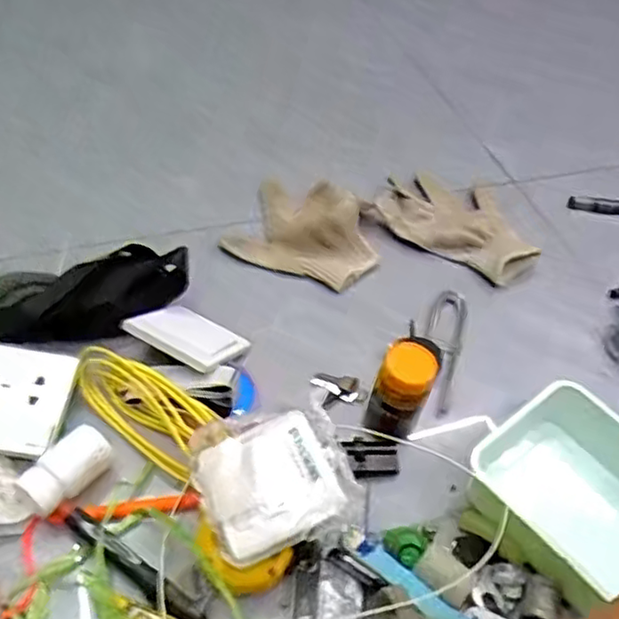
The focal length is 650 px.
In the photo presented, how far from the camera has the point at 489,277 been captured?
2.389 feet

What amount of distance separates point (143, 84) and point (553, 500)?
2.307ft

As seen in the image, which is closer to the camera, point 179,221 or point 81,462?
point 81,462

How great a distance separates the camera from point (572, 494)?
59.2 centimetres

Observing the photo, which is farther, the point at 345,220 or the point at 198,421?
the point at 345,220

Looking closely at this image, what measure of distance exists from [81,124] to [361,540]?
606 millimetres

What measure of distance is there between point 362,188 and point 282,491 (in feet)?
1.559

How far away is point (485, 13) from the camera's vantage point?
1.210m

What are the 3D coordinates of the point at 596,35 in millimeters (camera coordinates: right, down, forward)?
(574, -549, 1302)

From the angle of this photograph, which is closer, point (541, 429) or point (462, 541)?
point (462, 541)

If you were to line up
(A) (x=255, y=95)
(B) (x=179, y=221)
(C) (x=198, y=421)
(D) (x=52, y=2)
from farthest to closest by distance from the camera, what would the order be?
(D) (x=52, y=2), (A) (x=255, y=95), (B) (x=179, y=221), (C) (x=198, y=421)

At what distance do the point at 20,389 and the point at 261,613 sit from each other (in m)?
0.263

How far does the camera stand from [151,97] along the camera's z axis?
0.865 meters

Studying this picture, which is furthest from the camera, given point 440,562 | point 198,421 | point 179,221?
point 179,221

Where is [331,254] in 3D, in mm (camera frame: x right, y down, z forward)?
(24, -60, 709)

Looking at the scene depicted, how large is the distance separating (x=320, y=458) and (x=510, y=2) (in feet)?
3.704

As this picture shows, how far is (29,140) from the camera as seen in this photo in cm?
78.9

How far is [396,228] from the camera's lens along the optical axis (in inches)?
29.75

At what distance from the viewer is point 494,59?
1324mm

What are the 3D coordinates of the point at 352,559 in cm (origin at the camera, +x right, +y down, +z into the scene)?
(3.2, 18.3, 47.5)

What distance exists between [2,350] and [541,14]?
114.4 centimetres

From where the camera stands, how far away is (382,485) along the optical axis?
0.554m

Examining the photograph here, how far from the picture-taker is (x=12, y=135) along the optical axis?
0.796 metres
